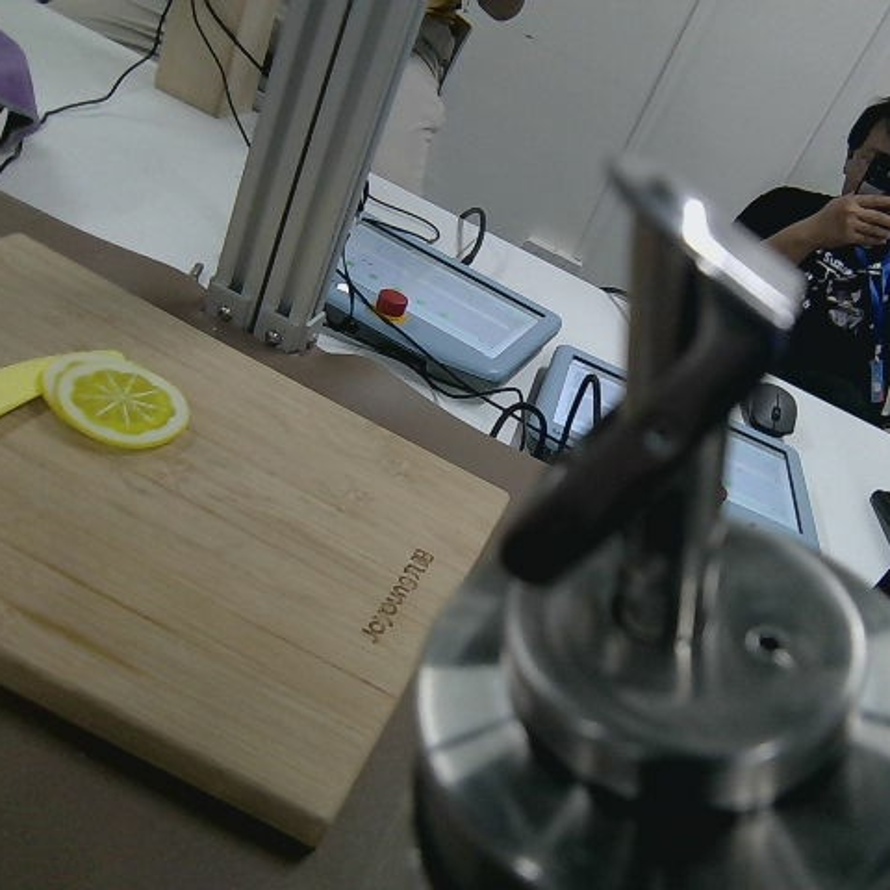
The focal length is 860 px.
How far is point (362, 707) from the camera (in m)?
0.343
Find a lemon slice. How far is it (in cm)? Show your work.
Position in the image: (114, 399)
Edges: (47, 367), (178, 433)
Size in pixels = sqrt((178 - 47)^2 + (433 - 367)^2) = 147 px
Real size ≈ 6.7 cm
Distance = focal length * real size / size in pixels = 860 * 6.7 / 147 = 39.2 cm
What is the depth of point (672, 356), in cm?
13.9
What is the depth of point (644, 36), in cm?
217.1
